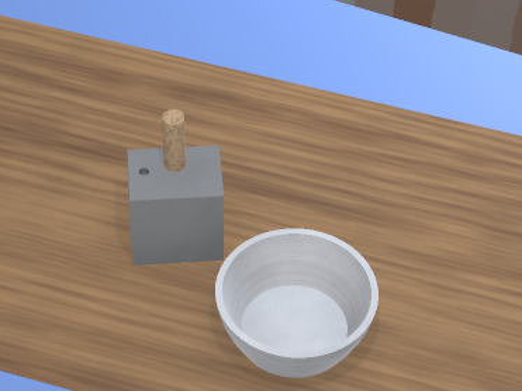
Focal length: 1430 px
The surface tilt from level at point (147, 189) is 0°.
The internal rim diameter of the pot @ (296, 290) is 9.7 centimetres.
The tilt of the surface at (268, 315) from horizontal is 0°.
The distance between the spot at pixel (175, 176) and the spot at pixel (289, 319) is 12.3 centimetres.
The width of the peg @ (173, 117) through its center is 1.4 centimetres.
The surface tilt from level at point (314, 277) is 66°.
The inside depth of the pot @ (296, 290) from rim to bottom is 3.9 centimetres.
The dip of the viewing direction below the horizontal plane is 48°.
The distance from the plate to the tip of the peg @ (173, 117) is 4.5 centimetres.
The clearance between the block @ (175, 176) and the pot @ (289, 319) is 2.4 centimetres.
